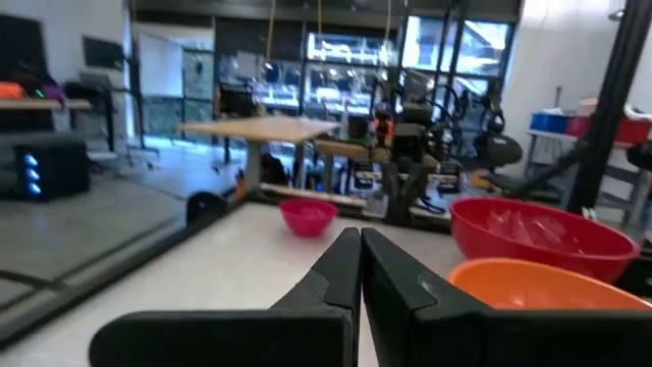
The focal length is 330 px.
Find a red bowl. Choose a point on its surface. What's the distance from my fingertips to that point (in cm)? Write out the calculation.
Where the fingertips would meet: at (359, 244), depth ~ 11.0 cm
Red bowl: at (309, 209), depth ~ 69.3 cm
Ahead = object depth - fingertip depth = 69.3 - 11.0 = 58.3 cm
Right of the fingertips ~ -5.2 cm
Down from the fingertips ~ 2.8 cm
Total distance = sqrt(ahead**2 + right**2 + down**2) = sqrt(58.3**2 + (-5.2)**2 + 2.8**2) = 58.6 cm
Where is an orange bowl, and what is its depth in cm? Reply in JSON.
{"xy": [514, 284], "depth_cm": 38.6}
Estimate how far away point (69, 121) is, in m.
3.260
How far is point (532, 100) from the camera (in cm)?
402.6
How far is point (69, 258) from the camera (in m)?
1.945
